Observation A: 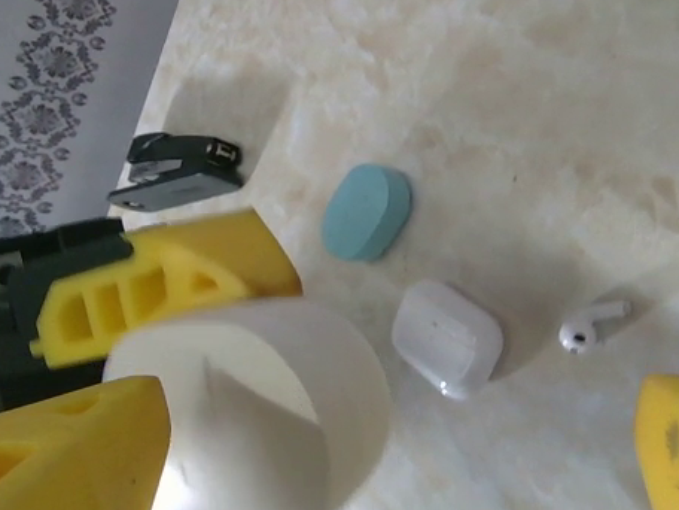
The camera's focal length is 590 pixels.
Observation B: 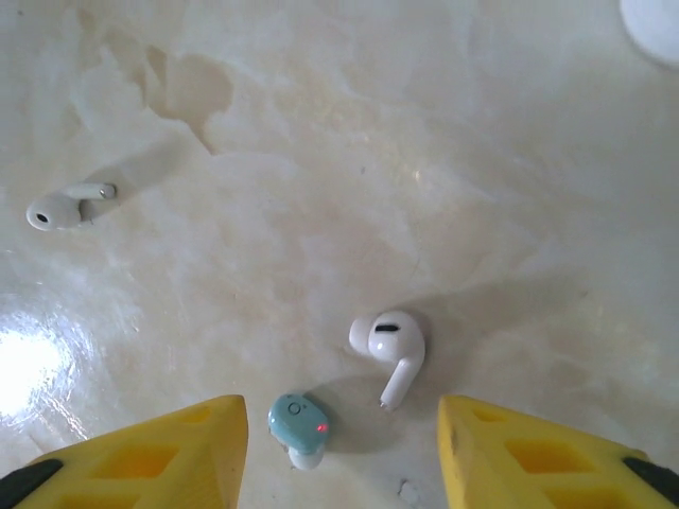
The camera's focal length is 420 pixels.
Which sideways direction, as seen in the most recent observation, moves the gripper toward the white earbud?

left

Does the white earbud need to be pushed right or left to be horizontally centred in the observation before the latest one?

left

